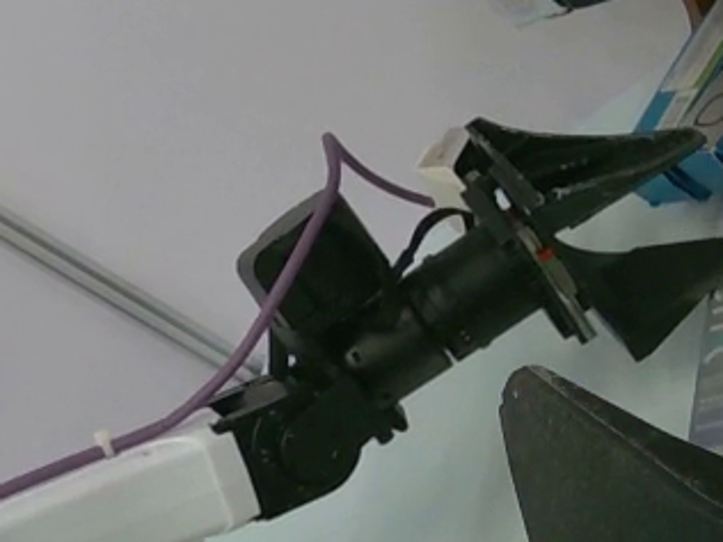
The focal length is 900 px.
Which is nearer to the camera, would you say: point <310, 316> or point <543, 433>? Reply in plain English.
Out of point <310, 316> and point <543, 433>, closest to the camera is point <543, 433>.

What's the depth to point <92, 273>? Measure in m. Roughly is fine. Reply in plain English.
The distance between the camera and point <92, 273> comes out to 1.07 meters.

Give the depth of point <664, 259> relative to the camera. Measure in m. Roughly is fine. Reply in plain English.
Point <664, 259> is at a depth of 0.48 meters.

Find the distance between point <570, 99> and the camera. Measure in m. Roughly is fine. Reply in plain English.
Judging by eye, point <570, 99> is 0.80 meters from the camera.

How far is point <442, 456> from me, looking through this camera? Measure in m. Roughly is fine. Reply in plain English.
The depth of point <442, 456> is 0.67 meters.

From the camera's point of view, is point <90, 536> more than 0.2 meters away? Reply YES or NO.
YES

